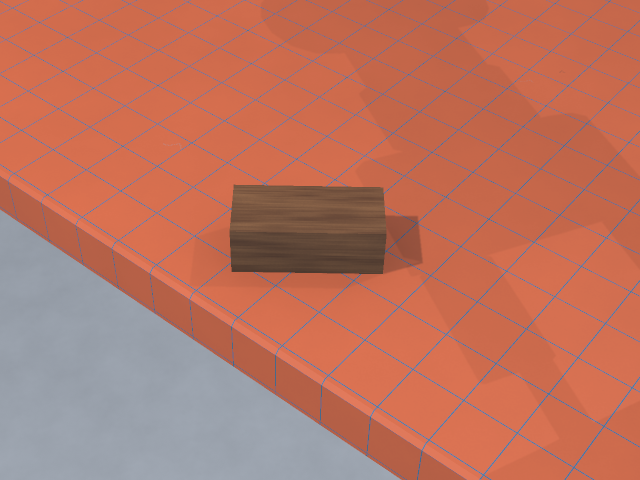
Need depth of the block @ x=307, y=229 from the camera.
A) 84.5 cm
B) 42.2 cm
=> B
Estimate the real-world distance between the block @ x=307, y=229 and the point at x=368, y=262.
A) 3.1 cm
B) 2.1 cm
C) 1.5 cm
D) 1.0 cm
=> A
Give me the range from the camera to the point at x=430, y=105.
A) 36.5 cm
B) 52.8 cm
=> B
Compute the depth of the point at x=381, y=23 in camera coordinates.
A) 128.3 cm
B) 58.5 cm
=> B
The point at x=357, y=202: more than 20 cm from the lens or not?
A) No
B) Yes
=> B
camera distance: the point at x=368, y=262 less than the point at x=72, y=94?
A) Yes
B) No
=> A
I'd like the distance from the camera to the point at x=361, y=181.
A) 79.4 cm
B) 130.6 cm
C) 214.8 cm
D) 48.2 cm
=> D
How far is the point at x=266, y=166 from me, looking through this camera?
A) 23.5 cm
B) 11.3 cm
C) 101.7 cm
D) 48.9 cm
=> D
